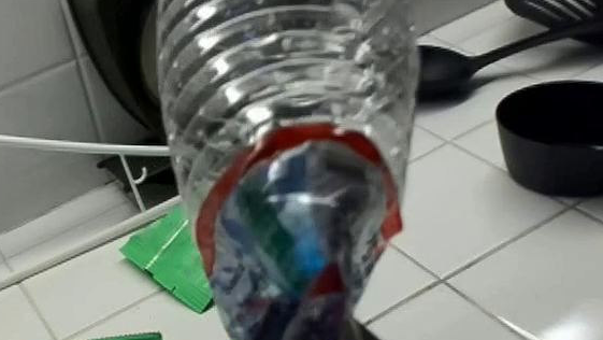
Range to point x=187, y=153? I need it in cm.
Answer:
17.1
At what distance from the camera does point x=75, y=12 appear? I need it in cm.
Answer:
54.8
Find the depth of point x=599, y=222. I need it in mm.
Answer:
553
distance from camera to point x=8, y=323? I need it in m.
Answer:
0.514
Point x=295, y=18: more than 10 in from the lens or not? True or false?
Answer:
false
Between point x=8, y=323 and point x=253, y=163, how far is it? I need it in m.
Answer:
0.421
